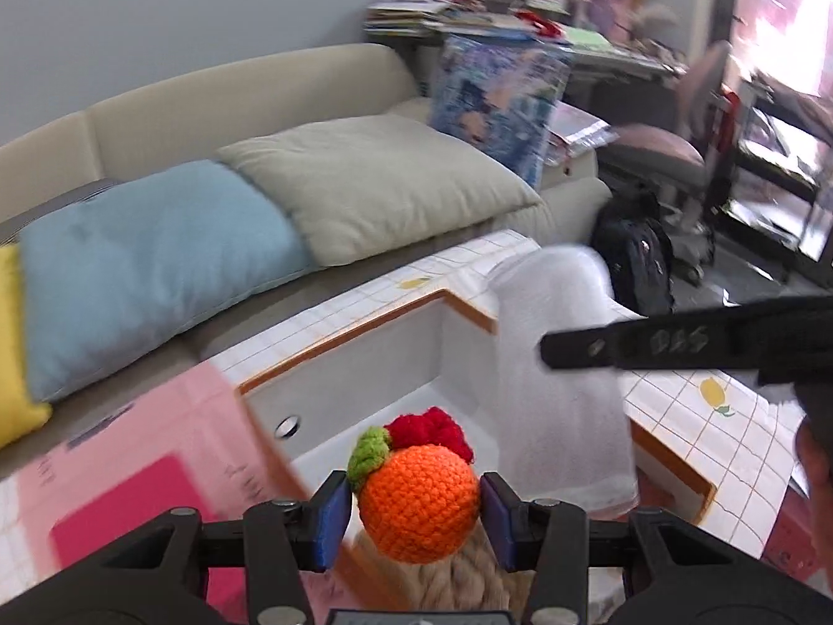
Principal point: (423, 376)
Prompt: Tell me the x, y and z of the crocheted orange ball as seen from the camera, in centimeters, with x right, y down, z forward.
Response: (0.0, 3.8, 13.2)

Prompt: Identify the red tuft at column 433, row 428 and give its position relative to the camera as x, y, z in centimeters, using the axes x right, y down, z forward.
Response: (0.4, 1.9, 15.8)

